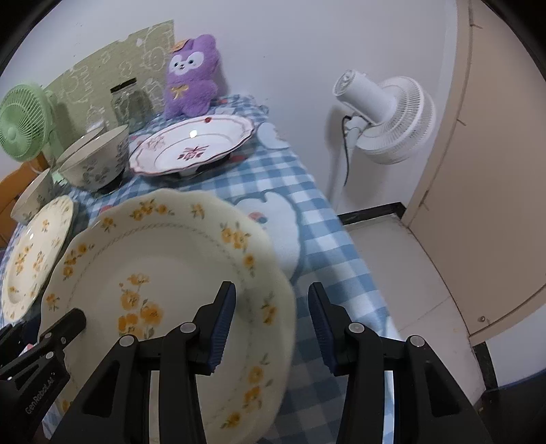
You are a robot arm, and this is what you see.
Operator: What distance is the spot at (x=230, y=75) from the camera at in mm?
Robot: 441 millimetres
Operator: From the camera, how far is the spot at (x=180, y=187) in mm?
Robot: 223 millimetres
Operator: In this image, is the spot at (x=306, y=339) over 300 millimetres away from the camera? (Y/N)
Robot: N
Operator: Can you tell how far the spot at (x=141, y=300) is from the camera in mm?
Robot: 131 millimetres
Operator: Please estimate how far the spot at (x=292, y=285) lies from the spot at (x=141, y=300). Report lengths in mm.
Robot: 115 millimetres
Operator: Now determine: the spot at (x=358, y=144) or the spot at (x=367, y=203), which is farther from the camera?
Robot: The spot at (x=367, y=203)
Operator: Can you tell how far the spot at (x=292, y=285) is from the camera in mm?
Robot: 144 millimetres
